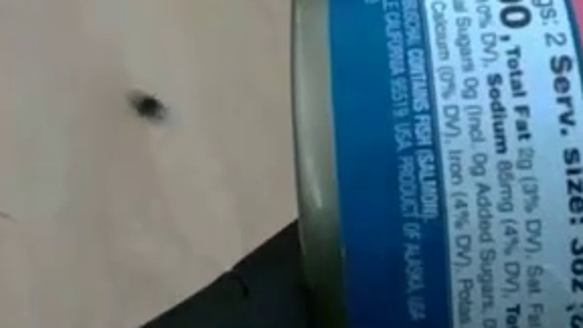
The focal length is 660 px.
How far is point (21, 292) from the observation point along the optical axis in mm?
252

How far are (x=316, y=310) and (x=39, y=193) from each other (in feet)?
0.734

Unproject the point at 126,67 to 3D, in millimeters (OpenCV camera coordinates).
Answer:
(-74, -45, 318)

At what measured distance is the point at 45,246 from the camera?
263 millimetres

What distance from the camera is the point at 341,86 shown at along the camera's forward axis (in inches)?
2.81

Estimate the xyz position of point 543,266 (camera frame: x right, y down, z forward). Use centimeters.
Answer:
(2.6, 1.1, 6.6)

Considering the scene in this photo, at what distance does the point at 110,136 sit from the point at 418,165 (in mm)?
244

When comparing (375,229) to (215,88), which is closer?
(375,229)

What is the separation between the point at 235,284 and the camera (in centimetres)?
7.6

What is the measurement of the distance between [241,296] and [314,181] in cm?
1.4

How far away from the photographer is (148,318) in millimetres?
252

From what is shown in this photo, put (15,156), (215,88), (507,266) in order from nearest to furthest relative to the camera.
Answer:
(507,266) → (15,156) → (215,88)

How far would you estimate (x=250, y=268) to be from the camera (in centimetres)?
8.0

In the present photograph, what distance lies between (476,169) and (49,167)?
0.799 ft

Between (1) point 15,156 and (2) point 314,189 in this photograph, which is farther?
(1) point 15,156

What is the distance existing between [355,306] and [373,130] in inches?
0.73

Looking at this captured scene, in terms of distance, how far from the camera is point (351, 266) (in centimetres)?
7.0

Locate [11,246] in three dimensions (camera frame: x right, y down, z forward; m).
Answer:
(-0.098, 0.028, 0.261)

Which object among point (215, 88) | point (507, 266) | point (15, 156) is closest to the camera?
point (507, 266)

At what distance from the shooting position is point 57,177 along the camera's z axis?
0.280 m

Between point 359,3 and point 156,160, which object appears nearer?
point 359,3

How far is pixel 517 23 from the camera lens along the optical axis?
0.069 m

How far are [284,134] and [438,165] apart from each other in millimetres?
244
